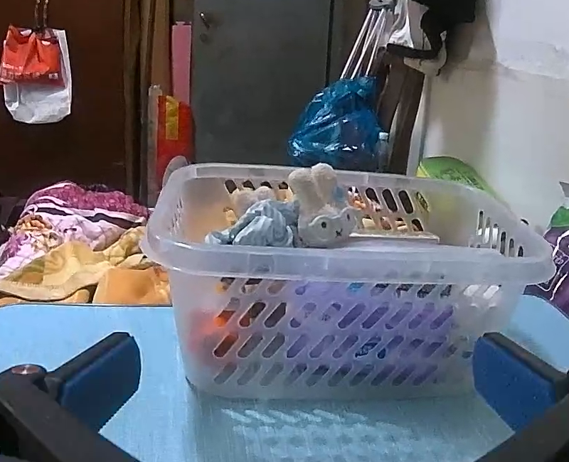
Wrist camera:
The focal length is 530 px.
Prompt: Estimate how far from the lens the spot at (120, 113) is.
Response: about 229.1cm

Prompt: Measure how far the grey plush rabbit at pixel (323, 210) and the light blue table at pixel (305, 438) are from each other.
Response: about 16.5cm

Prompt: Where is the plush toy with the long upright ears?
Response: It is in the translucent plastic basket, next to a crumpled light blue item.

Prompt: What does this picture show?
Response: A translucent plastic basket holding a plush toy and other items stands on a light blue surface between two gripper fingers, with cloths and bags in the room behind it.

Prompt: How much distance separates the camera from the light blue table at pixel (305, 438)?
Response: about 33.6cm

